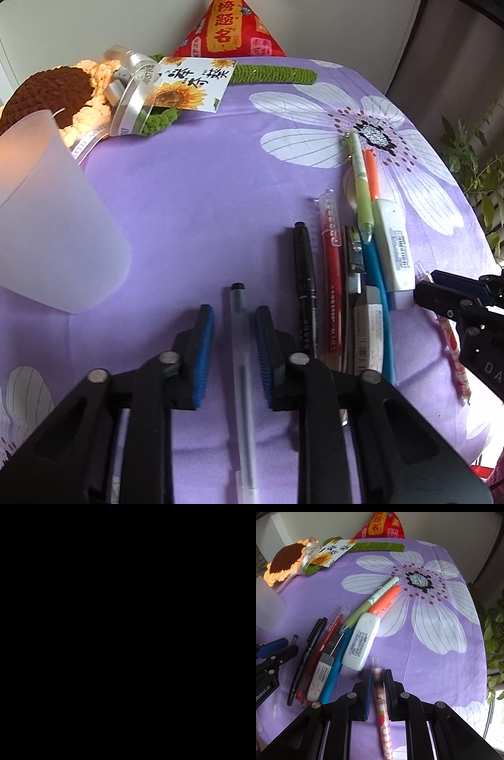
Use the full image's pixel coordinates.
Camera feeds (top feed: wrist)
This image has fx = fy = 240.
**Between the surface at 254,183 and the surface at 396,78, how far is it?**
84.0 centimeters

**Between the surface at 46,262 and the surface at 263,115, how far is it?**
21.6 centimeters

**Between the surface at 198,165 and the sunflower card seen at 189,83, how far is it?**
10.0 centimeters

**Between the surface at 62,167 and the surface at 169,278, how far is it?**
8.8 centimeters

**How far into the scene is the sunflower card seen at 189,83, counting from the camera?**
18.3 centimeters

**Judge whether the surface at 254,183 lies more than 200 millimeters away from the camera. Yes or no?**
no

